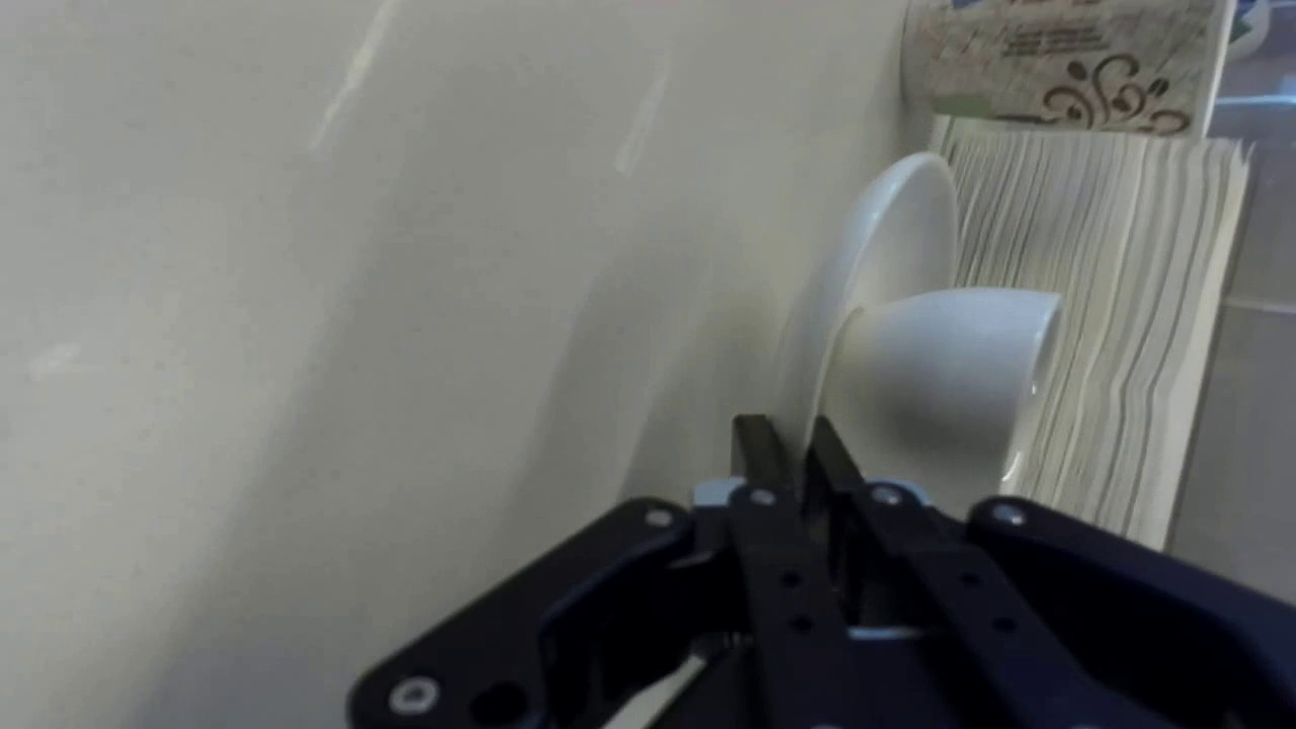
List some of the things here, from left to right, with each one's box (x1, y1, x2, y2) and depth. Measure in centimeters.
1. white cup: [820, 289, 1060, 514]; 16.8 cm
2. stack of paper napkins: [938, 132, 1247, 548]; 35.0 cm

